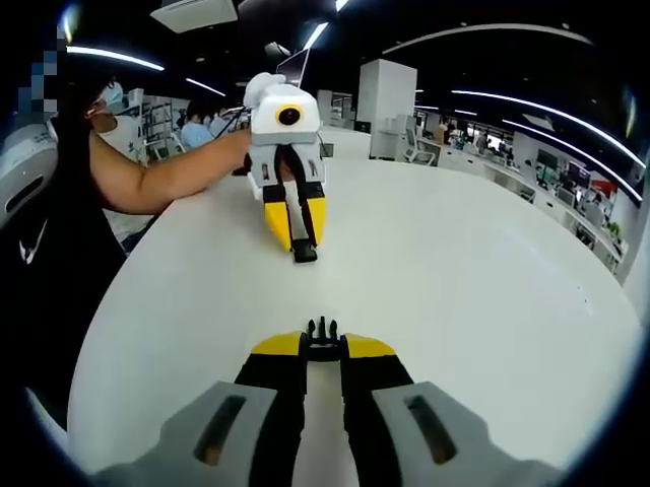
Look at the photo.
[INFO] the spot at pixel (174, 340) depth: 11.5 cm
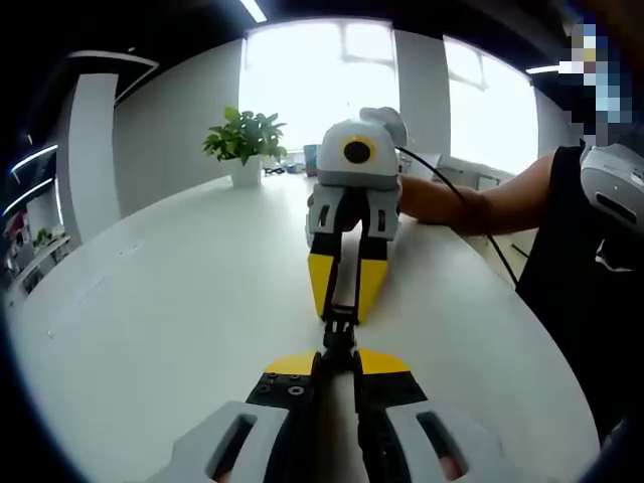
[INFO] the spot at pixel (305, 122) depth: 202.5 cm
